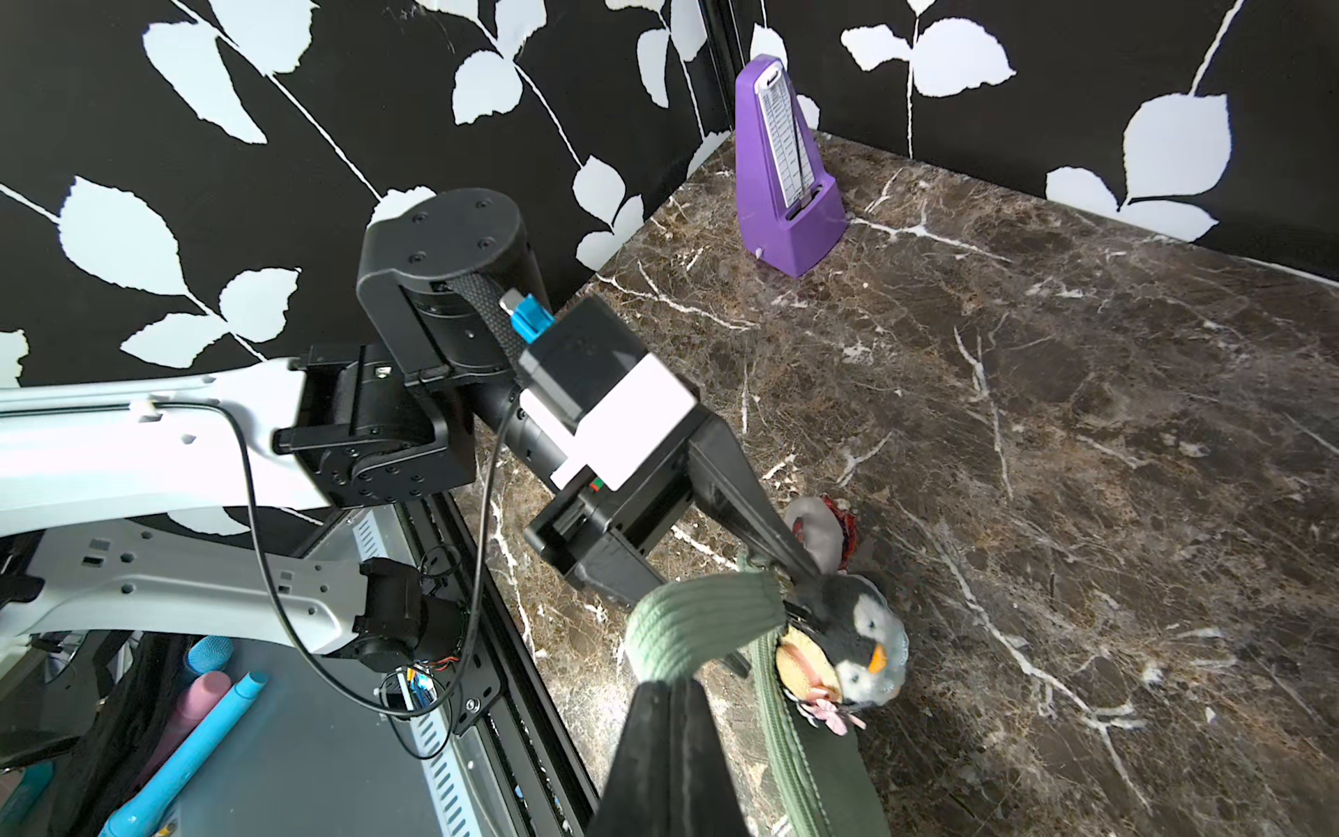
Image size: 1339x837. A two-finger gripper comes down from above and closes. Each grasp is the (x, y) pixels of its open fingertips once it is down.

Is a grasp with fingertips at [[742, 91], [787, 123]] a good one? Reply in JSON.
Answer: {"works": true}

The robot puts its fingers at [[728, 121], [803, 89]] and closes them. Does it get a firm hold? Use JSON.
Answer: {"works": true}

